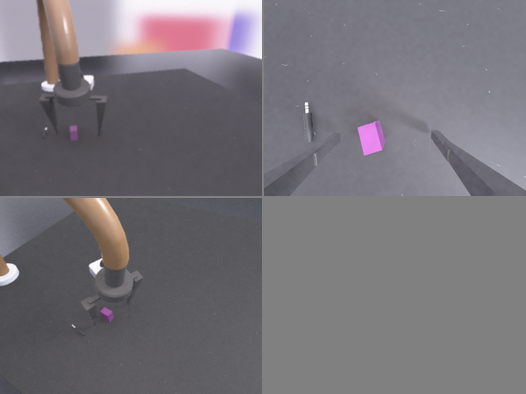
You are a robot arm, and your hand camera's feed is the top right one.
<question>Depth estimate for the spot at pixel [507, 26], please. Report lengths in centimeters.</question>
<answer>14.3 cm.</answer>
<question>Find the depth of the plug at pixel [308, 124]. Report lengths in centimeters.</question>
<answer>12.2 cm.</answer>
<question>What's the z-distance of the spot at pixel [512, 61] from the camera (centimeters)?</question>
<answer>13.6 cm.</answer>
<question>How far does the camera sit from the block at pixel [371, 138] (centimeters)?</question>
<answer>9.8 cm.</answer>
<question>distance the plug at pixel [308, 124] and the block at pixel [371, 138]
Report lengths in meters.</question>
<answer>0.084 m.</answer>
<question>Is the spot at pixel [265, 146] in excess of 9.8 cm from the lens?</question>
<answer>Yes.</answer>
